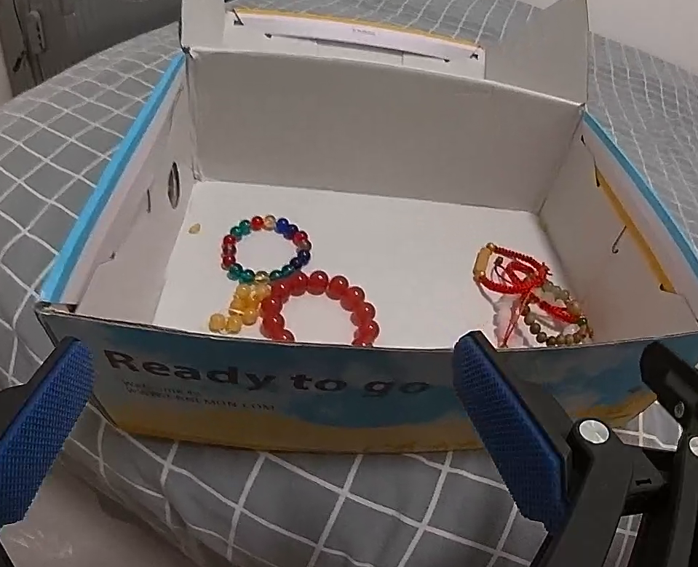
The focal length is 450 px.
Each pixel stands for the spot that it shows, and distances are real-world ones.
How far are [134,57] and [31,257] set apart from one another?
37.5cm

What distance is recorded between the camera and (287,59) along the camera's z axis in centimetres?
28.9

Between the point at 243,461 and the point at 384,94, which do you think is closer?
the point at 243,461

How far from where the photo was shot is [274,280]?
296mm

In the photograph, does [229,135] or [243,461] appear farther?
[229,135]

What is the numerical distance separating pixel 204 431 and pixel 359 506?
93 mm

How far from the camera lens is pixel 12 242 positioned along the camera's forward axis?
27.7 centimetres

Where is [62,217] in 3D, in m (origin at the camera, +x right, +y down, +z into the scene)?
(-0.227, -0.048, 0.301)

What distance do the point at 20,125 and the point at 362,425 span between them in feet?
1.470

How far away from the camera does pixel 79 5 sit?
530 mm

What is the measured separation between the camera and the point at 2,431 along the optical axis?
2.43 inches

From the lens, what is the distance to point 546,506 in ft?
0.231

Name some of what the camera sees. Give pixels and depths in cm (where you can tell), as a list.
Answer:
- red bead bracelet [322, 308]
- multicolour bead bracelet [266, 248]
- box lid [348, 41]: 49.8 cm
- small yellow bead bracelet [236, 308]

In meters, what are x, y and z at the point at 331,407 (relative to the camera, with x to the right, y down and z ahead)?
(-0.006, 0.053, 0.186)

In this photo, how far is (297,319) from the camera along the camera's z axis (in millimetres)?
288

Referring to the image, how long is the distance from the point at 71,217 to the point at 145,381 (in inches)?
8.37

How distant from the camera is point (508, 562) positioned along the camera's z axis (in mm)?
209

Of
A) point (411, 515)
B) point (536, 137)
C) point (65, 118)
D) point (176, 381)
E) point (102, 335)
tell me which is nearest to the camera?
point (102, 335)
